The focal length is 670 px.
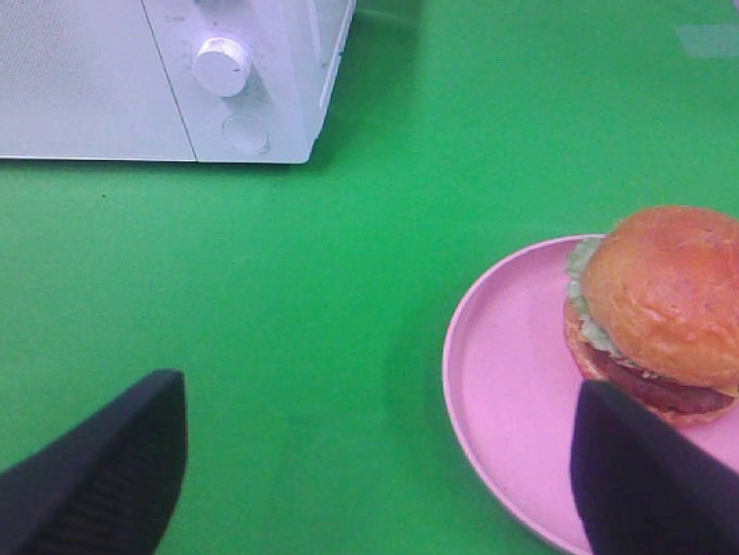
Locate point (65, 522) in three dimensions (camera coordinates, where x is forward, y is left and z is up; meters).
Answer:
(0.076, 0.033, -0.026)

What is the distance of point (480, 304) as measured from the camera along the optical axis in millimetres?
420

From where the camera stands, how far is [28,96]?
0.51m

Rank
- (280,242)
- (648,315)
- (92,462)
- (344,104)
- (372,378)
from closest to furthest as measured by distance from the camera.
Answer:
(92,462)
(648,315)
(372,378)
(280,242)
(344,104)

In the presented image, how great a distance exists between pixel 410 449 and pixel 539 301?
12.8cm

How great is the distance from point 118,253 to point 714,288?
0.40 meters

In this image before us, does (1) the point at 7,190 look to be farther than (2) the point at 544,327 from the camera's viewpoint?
Yes

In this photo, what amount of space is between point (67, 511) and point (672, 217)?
0.34 metres

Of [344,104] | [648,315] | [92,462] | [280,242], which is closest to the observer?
[92,462]

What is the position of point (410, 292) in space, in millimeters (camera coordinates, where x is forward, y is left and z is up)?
(462, -28, -10)

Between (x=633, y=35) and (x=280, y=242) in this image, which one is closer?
(x=280, y=242)

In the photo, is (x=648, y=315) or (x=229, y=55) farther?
(x=229, y=55)

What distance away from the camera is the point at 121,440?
9.1 centimetres

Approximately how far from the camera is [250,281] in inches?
18.86

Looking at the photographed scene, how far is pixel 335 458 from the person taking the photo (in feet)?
1.28

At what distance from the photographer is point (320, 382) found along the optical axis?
1.385 feet

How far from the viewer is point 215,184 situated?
1.798ft

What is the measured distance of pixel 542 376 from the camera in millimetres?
405

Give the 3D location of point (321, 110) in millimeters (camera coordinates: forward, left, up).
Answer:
(552, 39, 138)

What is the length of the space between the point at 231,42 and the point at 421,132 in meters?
0.19

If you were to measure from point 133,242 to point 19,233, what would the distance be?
0.09 m

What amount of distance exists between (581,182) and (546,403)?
8.10 inches

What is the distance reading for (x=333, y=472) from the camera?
0.39 m
